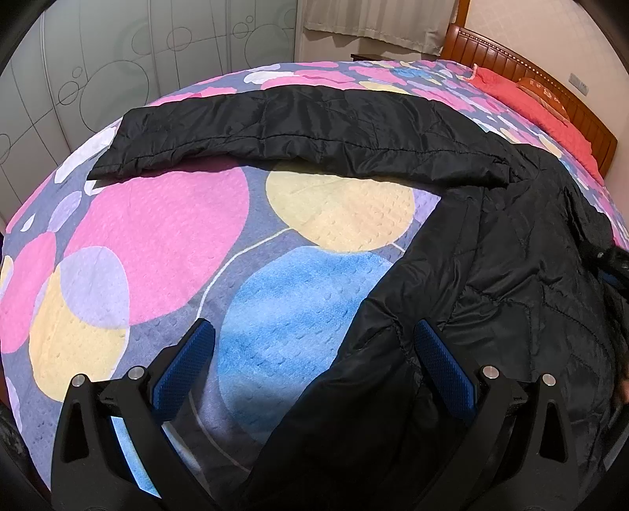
Operator: distance from the spot at pixel <446, 285> to the spot at pixel <502, 166>? I need it in meters. Round it. Format: JSON
Robot: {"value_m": 0.14}
Operator: Is the separation between the spot at pixel <239, 138> and the camera under 0.07 m? Format: JSON
Robot: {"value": false}
Operator: hey which is further back, the spot at pixel <320, 439> or the spot at pixel <446, 285>
Format: JSON
Robot: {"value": "spot at pixel <446, 285>"}
Operator: how far is the spot at pixel <289, 72> from the spot at pixel <239, 138> in real life
I need it in meters. Round it. Format: JSON
Robot: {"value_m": 0.31}
Operator: Find the distance between the spot at pixel <502, 166> and the camera. I need it in meters. Round it. Format: JSON
Robot: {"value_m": 0.15}
Operator: Who's farther from the camera here, the spot at pixel <418, 117> or the spot at pixel <389, 170>? Format: JSON
Robot: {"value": "spot at pixel <418, 117>"}
Operator: depth from camera for the spot at pixel <289, 72>
I need it in meters. Round it. Format: JSON
Robot: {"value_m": 0.35}
